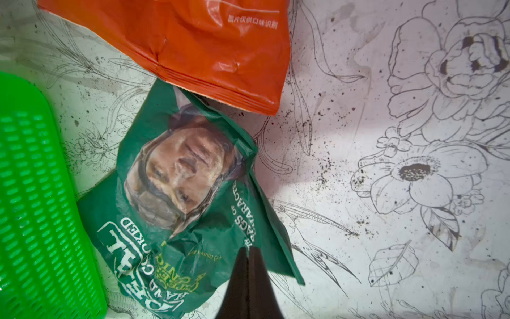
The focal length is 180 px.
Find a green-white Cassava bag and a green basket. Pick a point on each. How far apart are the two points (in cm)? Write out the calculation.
Green-white Cassava bag: at (179, 207), depth ≈ 15.0 cm
Green basket: at (50, 281), depth ≈ 18.0 cm
Offset across the image ≈ 16.1 cm
Depth offset = 18.0 − 15.0 = 3.0 cm
Straight-line distance = √(offset across the image² + depth offset²) = √(16.1² + 3.0²) = 16.4 cm
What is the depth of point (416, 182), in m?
0.155
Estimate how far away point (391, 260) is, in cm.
17.6
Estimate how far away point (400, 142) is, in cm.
14.9
